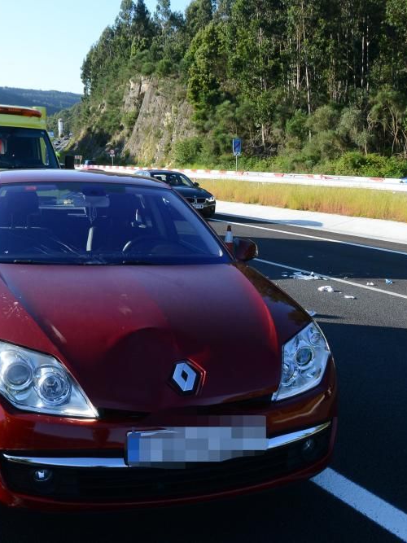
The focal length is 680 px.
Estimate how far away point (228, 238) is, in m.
4.855
